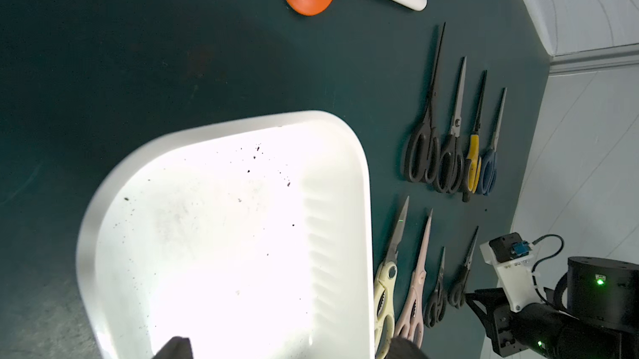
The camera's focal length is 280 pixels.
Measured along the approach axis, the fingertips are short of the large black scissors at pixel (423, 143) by 24 cm.
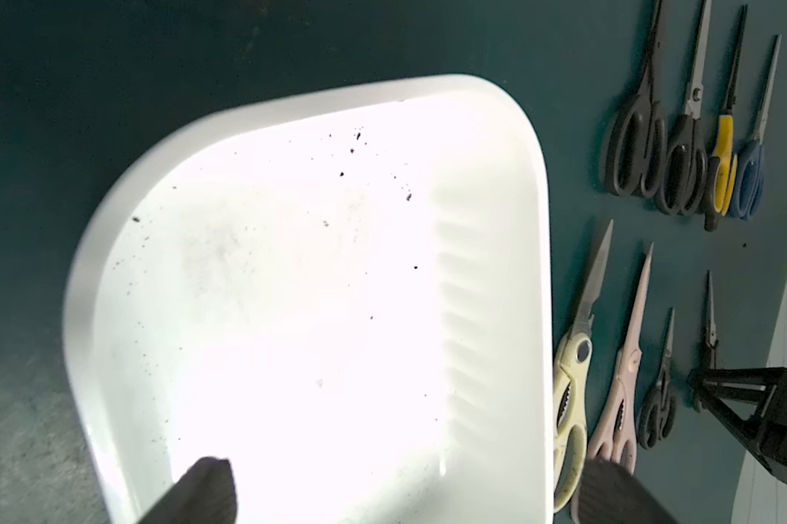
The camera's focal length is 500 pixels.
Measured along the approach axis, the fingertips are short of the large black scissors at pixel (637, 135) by 25 cm.
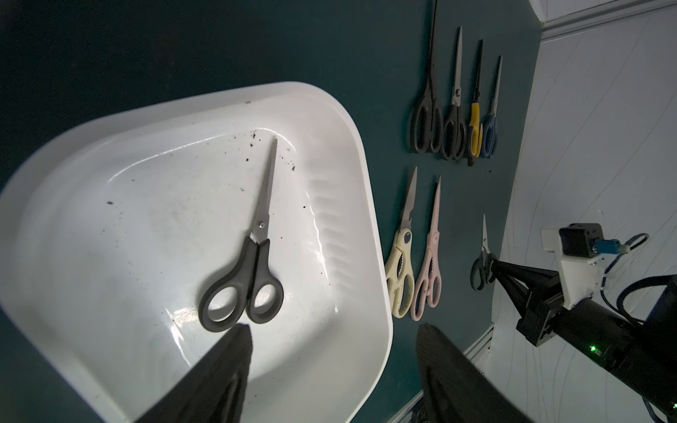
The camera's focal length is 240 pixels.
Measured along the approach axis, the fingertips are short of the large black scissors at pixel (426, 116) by 23 cm.
